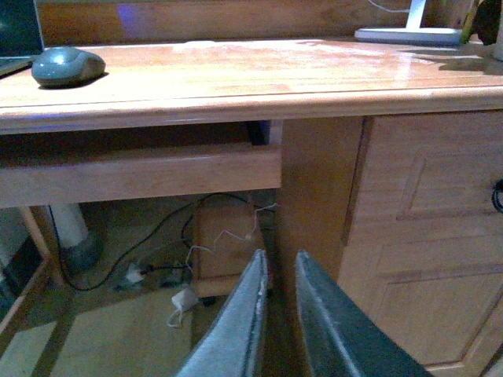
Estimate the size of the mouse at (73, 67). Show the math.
Actual size: about 7.8 cm
Endpoints: (32, 67), (104, 67)
Size in pixels = 104 - 32 = 72 px
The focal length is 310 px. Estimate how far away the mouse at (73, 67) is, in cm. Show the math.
Depth = focal length * actual size / size in pixels = 310 * 7.8 / 72 = 33.6 cm
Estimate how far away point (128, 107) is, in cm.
29.8
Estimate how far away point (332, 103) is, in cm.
31.4
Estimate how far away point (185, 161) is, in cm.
32.6
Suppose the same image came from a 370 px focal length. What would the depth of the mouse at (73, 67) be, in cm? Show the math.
Depth = focal length * actual size / size in pixels = 370 * 7.8 / 72 = 40.1 cm
